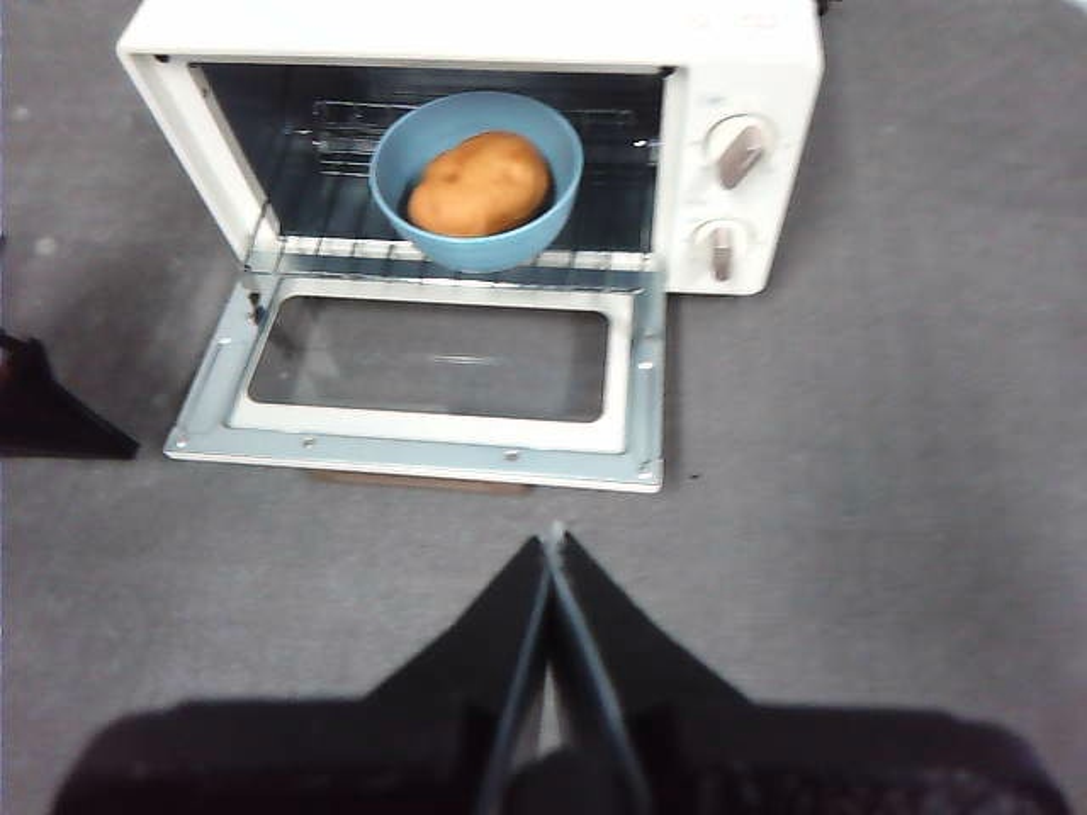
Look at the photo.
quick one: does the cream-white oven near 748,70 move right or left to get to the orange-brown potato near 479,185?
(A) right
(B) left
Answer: (B) left
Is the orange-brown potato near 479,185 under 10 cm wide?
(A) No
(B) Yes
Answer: (B) Yes
